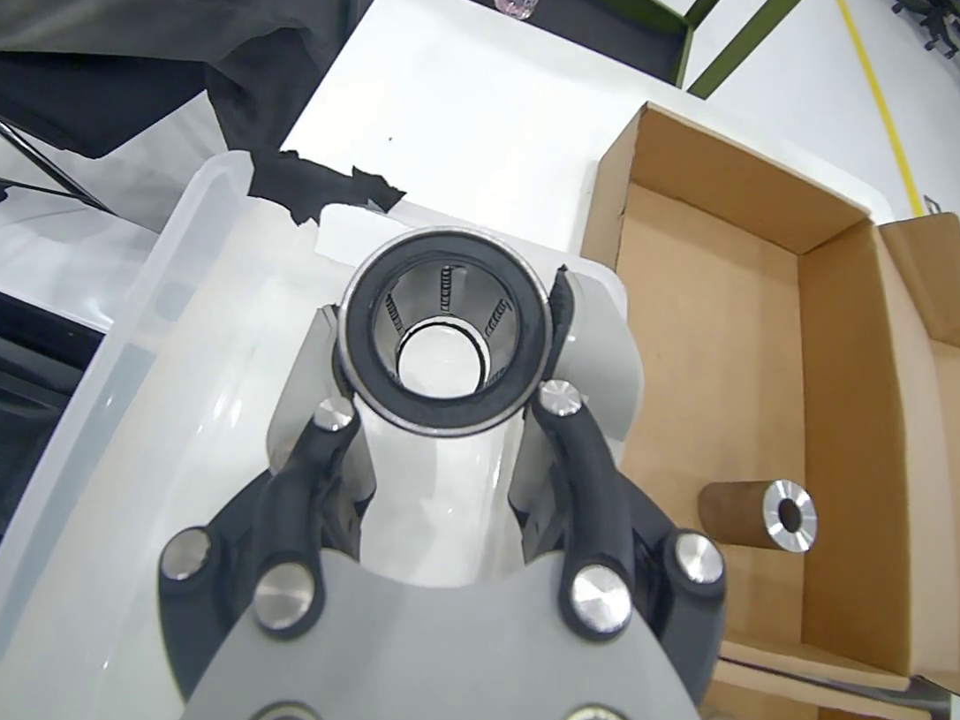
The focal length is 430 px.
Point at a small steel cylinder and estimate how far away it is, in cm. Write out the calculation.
Location: (776, 516)
Edge pixels: (699, 516), (817, 516)
Apparent size = 817 − 699 = 118 px
True size ≈ 6.4 cm
Distance = focal length × true size / apparent size = 430 × 6.4 / 118 = 23.3 cm
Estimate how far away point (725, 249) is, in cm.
35.7
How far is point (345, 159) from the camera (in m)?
0.312
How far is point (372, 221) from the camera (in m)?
0.199
